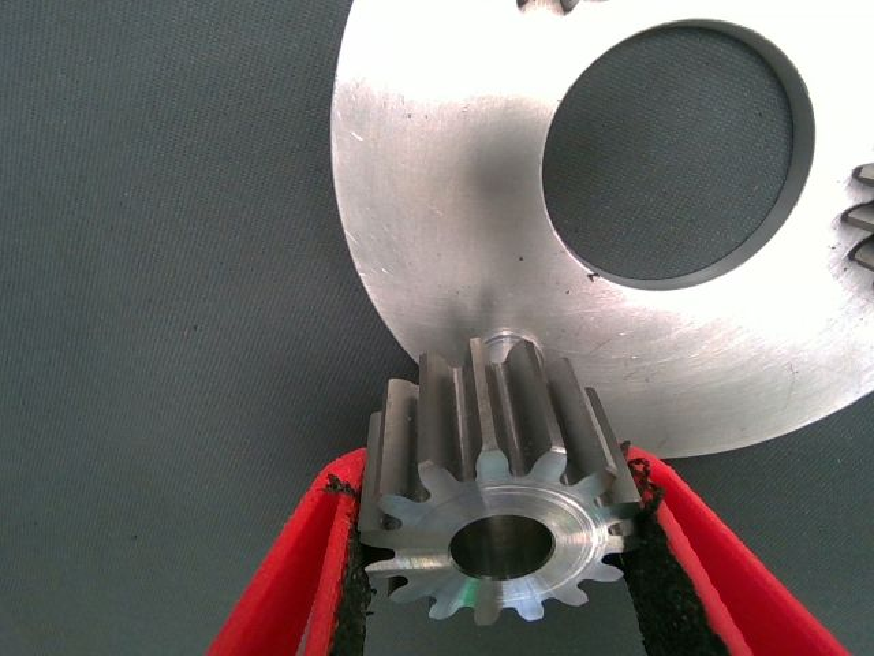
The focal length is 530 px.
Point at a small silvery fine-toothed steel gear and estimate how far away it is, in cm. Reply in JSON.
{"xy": [499, 492], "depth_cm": 7.4}
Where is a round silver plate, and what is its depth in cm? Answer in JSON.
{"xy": [727, 356], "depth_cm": 11.5}
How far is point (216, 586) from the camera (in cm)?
16.8
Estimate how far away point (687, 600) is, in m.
0.067
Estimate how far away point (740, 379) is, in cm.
11.7
